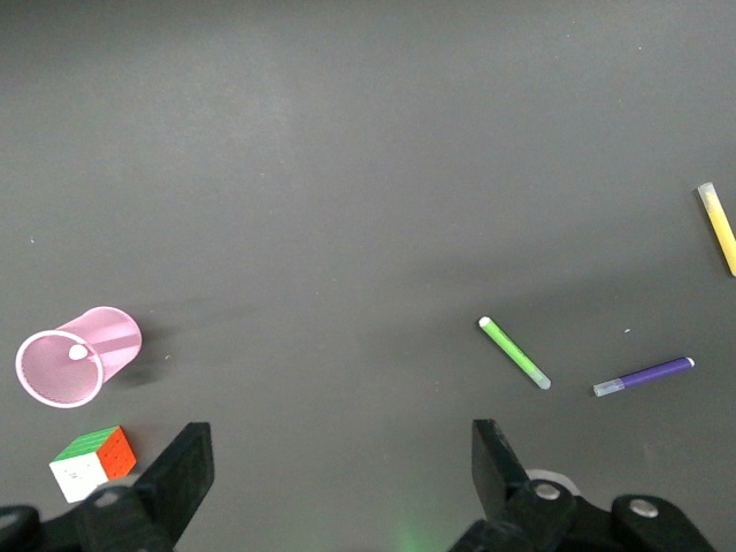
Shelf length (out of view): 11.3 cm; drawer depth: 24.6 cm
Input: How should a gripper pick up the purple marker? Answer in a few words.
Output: Grip gently across its middle
Input: how far away is the spot at [621, 345] from the spot at [476, 472]
Output: 52.9 centimetres
Input: Figure out whether the pink cup at [76, 357] or the spot at [476, 472] is nearer the camera.
Output: The spot at [476, 472]
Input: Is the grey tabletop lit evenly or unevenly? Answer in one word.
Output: Unevenly
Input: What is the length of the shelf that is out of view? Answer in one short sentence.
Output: The shelf is 11.3 cm long.
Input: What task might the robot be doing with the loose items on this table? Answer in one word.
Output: Tidying
